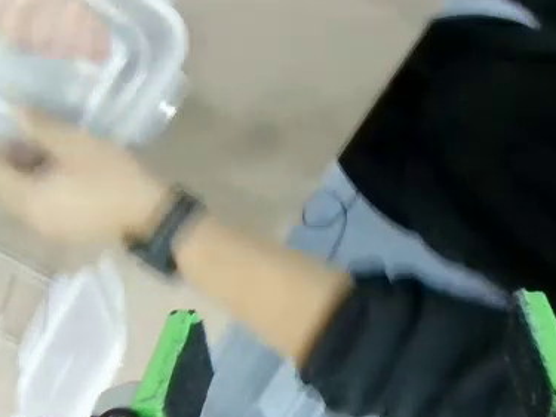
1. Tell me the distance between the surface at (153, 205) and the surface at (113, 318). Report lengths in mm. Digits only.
113
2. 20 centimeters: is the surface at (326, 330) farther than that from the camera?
Yes.
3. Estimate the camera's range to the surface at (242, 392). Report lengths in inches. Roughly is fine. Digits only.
65
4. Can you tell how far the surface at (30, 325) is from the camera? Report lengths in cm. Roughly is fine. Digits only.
51
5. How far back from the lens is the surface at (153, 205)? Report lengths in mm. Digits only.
357
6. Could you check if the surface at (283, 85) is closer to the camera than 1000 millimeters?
Yes.
